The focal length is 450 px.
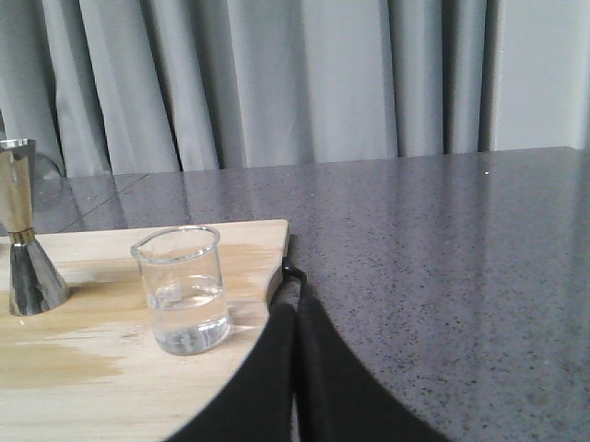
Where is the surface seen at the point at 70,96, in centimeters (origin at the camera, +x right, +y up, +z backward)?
(-37.0, 18.8, -74.0)

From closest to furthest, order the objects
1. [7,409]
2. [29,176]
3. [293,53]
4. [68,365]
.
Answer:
[7,409] < [68,365] < [29,176] < [293,53]

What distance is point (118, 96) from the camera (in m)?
0.724

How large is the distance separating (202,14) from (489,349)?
63.6cm

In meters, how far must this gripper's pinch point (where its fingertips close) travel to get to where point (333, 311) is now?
0.206

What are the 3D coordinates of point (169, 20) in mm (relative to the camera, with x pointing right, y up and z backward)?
(-196, 289, -687)

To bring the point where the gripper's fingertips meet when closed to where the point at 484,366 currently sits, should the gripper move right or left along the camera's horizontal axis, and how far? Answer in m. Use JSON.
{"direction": "right", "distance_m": 0.102}

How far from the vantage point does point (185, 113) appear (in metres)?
0.735

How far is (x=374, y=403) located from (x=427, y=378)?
19.6 centimetres

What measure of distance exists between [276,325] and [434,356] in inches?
7.67

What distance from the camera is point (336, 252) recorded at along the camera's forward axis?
1.345 ft

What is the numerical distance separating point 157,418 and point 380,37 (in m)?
0.605

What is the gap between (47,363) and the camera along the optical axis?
0.259 m

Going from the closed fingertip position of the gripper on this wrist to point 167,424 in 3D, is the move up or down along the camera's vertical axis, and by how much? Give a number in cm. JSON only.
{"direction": "down", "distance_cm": 6.5}

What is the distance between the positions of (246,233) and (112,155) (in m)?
0.451

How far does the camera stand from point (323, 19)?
26.84 inches

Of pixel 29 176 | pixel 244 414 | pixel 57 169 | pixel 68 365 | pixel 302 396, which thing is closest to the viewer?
pixel 244 414

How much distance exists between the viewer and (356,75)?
69.5 cm

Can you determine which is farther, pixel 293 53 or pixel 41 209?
pixel 293 53

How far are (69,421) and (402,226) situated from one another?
0.334 m

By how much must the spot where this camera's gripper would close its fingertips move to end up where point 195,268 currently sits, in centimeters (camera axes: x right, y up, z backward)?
(-5.8, 0.0, -13.4)

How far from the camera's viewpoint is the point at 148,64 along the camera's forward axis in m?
0.725

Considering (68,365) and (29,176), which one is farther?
(29,176)

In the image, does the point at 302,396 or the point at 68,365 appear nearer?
the point at 302,396

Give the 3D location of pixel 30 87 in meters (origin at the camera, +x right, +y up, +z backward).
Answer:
(-0.435, 0.201, -0.740)

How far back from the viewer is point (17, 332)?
11.51 inches

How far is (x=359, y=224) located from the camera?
47.3cm
